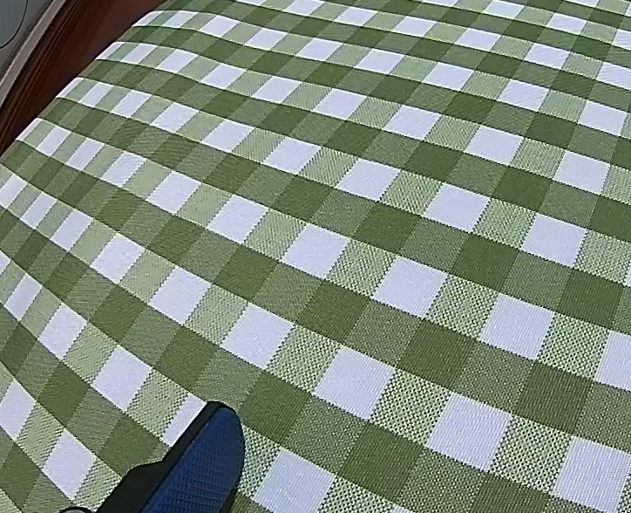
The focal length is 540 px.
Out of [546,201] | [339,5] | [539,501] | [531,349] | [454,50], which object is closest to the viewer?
[539,501]

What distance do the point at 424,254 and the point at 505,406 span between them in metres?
0.046

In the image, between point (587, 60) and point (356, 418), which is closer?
point (356, 418)

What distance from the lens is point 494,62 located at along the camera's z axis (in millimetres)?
182

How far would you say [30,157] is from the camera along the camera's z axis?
0.209 m

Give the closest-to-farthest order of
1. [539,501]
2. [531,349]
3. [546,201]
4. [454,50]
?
[539,501] < [531,349] < [546,201] < [454,50]

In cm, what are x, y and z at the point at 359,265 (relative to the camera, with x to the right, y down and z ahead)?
(1.1, 0.2, 14.0)

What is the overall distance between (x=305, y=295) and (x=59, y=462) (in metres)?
0.082

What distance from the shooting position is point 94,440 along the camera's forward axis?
127 mm

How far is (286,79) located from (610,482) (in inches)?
6.74

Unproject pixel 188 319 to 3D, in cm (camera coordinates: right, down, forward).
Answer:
(-3.5, 1.7, 14.2)

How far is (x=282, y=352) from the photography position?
0.130 metres

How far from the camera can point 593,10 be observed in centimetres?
19.5

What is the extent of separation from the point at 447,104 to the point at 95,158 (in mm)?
133

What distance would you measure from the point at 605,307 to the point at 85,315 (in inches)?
5.67

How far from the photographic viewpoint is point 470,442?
4.18 inches

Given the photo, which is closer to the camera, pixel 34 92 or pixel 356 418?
pixel 356 418

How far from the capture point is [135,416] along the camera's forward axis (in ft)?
0.421

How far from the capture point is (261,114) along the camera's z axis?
0.187 m

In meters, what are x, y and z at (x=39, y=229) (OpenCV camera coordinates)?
(-0.103, -0.009, 0.179)

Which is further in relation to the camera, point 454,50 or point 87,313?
point 454,50

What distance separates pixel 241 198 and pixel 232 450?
79 millimetres

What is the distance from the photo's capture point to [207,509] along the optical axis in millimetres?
98
